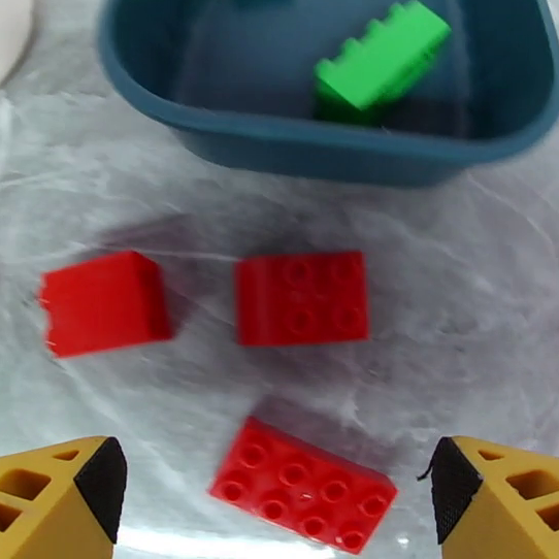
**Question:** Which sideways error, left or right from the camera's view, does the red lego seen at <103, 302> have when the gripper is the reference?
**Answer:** left

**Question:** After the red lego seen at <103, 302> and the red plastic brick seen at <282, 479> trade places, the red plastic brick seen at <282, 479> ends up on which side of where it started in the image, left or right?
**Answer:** left

